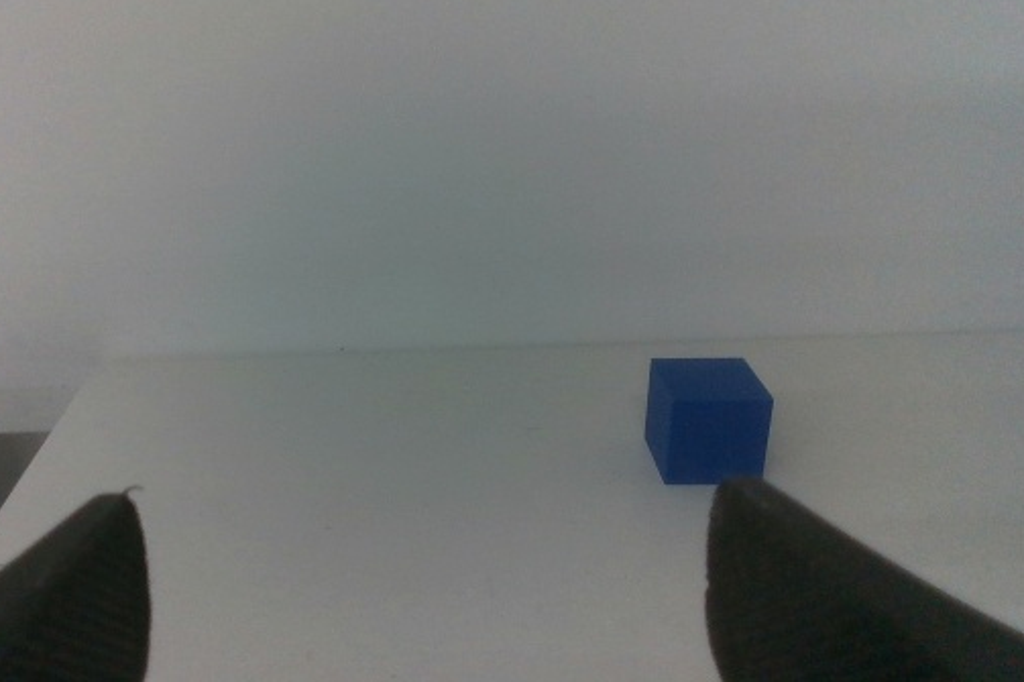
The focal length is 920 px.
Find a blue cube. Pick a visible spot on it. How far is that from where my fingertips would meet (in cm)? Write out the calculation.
Where the fingertips would meet: pixel (427, 556), depth ≈ 11.9 cm
Blue cube: pixel (707, 400), depth ≈ 45.9 cm
Ahead = object depth − fingertip depth = 45.9 − 11.9 = 34.0 cm
Right of the fingertips ≈ 15.0 cm
Down from the fingertips ≈ 1.0 cm
Distance = √(ahead² + right² + down²) = √(34.0² + 15.0² + 1.0²) = 37.2 cm
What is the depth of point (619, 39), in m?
0.572
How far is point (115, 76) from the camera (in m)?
0.578
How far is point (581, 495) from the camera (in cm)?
48.1
